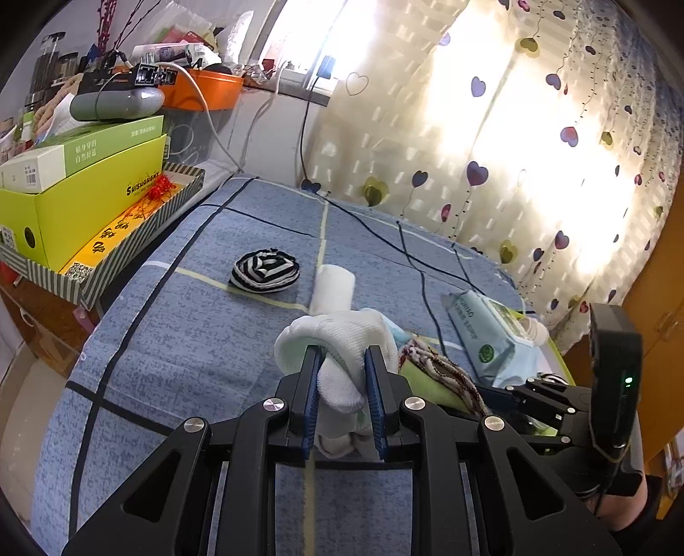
Guess how far the spot at pixel <294, 487> is from the lens.
~13.8 centimetres
What is the depth value of the spot at pixel <183, 139>?
~39.7 centimetres
I want to know how far the spot at pixel <530, 213> is from the camera.
~59.5 centimetres
Is the separation between the spot at pixel <456, 110> and the camera under 100 centimetres? Yes or no?
yes
